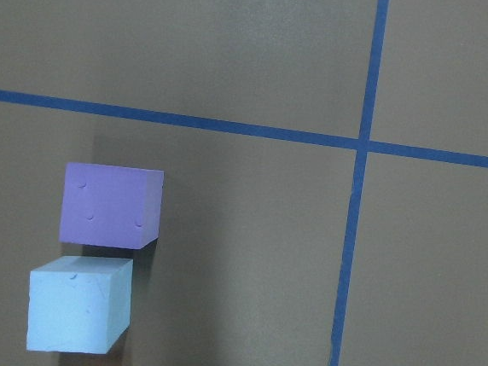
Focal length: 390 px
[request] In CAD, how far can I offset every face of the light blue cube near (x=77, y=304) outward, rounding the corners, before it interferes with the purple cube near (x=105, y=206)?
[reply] about 2.0 cm
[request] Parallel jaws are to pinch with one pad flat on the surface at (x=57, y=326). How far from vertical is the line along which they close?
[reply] about 8 deg
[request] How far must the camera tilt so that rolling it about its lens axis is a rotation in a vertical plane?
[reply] about 88 deg
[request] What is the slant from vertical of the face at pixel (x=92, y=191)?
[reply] about 89 deg
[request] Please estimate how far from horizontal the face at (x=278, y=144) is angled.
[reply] about 0 deg
